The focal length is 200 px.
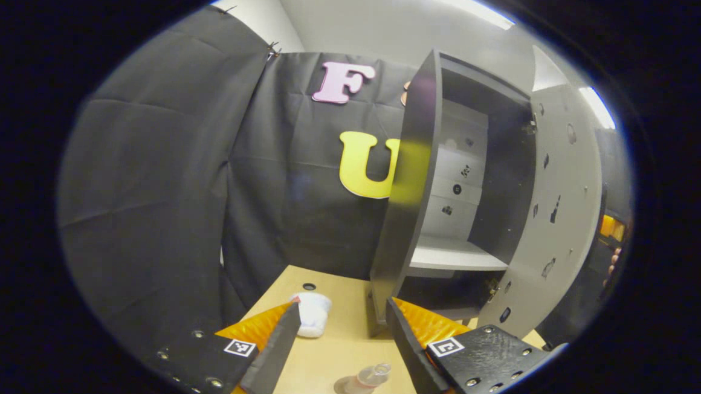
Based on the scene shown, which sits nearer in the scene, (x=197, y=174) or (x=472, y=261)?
(x=472, y=261)

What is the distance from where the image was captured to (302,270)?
0.893 meters

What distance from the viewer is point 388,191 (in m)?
0.875

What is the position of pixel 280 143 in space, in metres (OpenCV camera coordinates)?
(-0.338, -0.300, 0.862)

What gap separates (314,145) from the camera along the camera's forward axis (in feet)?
2.875

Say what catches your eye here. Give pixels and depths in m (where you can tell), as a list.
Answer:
- dark cabinet (416, 180): 0.460 m
- clear bottle (369, 377)
- table (326, 356)
- round coaster (340, 388)

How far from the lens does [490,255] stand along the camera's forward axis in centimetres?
52.2

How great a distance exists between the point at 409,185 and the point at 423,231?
29.6 cm

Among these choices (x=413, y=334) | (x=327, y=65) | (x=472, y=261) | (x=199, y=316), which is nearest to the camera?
(x=413, y=334)

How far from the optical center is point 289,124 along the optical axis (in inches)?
34.21

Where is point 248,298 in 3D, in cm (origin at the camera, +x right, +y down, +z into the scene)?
(-61.3, 68.7, 89.4)

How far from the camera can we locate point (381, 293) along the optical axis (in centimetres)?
50.8

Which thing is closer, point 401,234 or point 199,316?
point 401,234

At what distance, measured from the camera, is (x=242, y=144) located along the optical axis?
2.751ft

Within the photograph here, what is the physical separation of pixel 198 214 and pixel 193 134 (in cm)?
40.4

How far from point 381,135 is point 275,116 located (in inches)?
21.31

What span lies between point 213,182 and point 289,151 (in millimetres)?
410

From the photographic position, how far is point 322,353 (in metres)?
0.375
